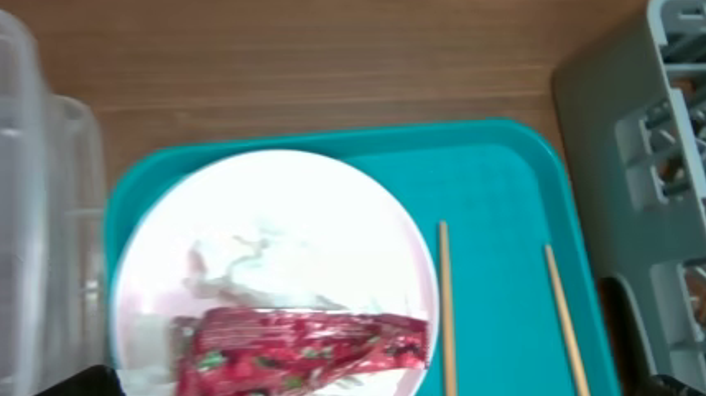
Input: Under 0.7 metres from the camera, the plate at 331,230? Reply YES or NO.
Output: YES
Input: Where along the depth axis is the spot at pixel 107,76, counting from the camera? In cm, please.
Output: 35.6 centimetres
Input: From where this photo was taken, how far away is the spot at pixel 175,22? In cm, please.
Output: 37.4 centimetres
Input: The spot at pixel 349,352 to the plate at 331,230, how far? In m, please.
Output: 0.086 metres
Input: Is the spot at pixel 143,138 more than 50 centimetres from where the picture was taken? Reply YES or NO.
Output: NO
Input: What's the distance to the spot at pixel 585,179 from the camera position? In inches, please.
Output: 15.0 inches
